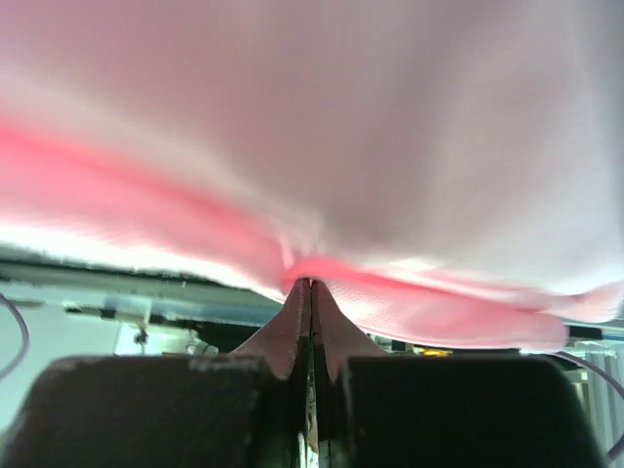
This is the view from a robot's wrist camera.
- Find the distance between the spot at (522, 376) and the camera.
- About 3.3 cm.
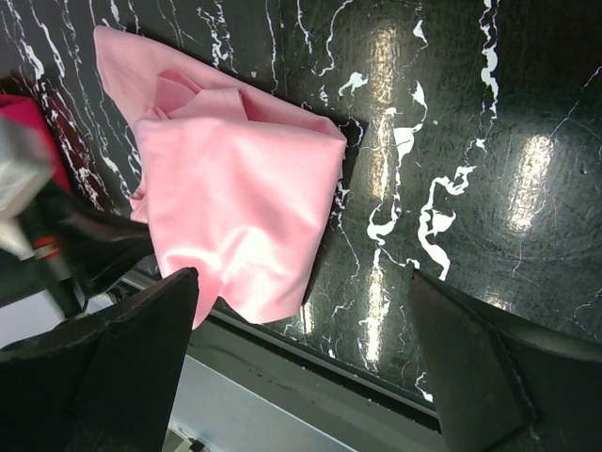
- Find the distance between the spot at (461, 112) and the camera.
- About 21.0 cm.
